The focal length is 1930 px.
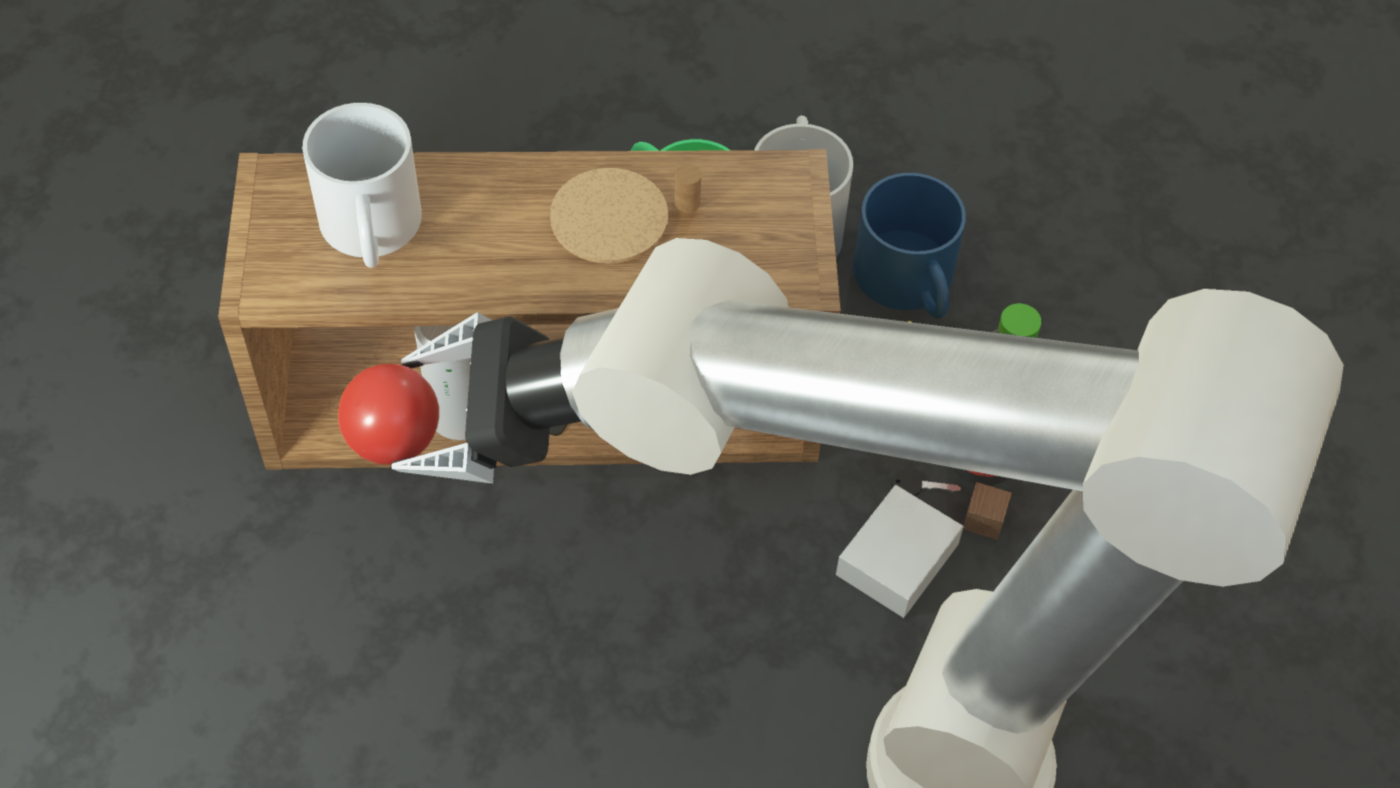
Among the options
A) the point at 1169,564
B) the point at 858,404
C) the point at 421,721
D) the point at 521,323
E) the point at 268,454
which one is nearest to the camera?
the point at 1169,564

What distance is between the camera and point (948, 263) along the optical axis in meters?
1.648

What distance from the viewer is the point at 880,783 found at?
4.613 feet

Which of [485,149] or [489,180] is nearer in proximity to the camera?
[489,180]

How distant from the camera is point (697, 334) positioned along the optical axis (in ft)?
3.939

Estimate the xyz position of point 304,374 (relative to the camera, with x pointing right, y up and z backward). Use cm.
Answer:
(-33.1, 1.6, -161.2)

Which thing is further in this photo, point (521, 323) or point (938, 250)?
point (938, 250)

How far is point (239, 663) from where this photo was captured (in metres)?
1.481

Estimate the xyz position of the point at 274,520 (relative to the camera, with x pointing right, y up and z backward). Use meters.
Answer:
(-0.342, -0.102, -1.551)

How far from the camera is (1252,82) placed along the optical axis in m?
1.842

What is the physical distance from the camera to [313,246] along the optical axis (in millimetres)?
1437

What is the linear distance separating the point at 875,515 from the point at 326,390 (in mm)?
467

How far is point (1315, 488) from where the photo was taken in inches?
62.74

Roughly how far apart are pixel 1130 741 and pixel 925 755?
0.233 m

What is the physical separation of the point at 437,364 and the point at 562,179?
6.77 inches

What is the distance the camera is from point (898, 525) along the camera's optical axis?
1.527m

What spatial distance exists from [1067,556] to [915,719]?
242 millimetres

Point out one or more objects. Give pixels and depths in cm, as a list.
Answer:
- cylinder [687, 188]: 144.0 cm
- mug [909, 227]: 172.2 cm
